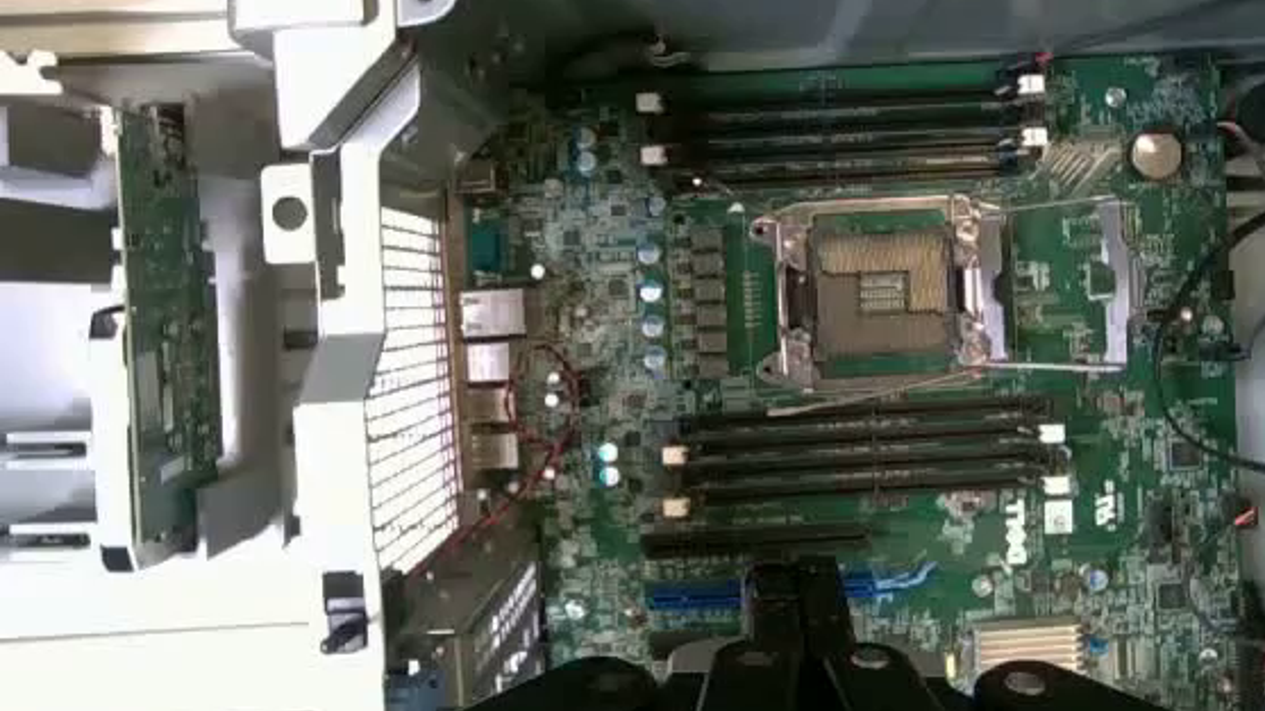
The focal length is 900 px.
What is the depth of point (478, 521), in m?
0.333
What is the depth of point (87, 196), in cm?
36.8
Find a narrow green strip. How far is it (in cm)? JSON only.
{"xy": [166, 319], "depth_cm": 31.8}
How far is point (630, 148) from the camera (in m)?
0.356
